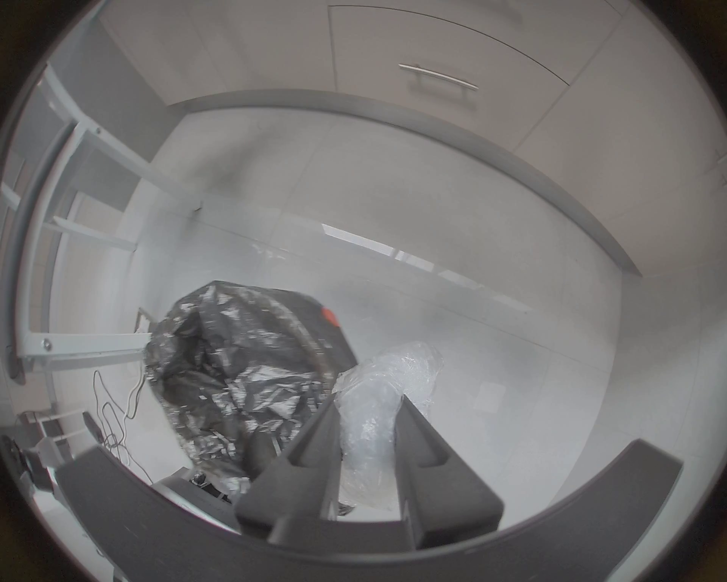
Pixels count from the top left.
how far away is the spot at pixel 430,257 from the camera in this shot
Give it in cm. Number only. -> 42.8
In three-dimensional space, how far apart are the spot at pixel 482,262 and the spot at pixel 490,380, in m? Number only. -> 0.285
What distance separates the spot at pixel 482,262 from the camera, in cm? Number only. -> 42.7
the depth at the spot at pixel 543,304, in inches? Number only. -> 16.4
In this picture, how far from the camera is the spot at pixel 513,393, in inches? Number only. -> 15.4
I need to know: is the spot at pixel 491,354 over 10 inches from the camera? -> Yes.
